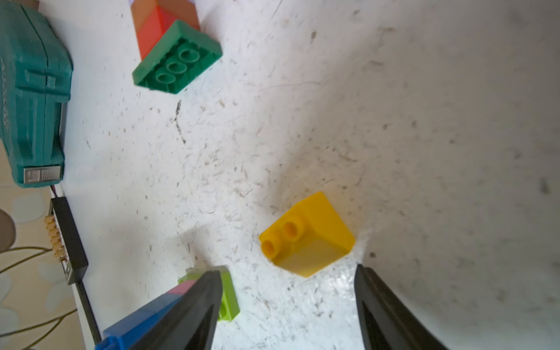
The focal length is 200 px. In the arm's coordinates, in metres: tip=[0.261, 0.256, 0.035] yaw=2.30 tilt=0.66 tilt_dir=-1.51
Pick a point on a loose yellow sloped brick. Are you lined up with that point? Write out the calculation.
Loose yellow sloped brick: pixel (308, 235)
Going straight down, the gripper lands at: (295, 273)
Offset right in the image: about 0.010 m
Offset up in the image: about 0.023 m
Image right, in the arm's axes = (cos(yaw), sin(yaw)) = (cos(2.30), sin(2.30)) = (-0.666, 0.746)
Image up, in the arm's axes = (-sin(yaw), cos(yaw)) = (-0.746, -0.666)
Move = offset right * image right + offset up * image up = 0.010 * (-0.666, 0.746) + 0.023 * (-0.746, -0.666) = (-0.024, -0.008) m
New position = tip + move = (0.261, 0.256) + (-0.024, -0.008) = (0.237, 0.248) m
Distance to move = sqrt((-0.024)^2 + (-0.008)^2) = 0.025 m
Lined up (within 0.02 m)? 0.025 >= 0.02, so no
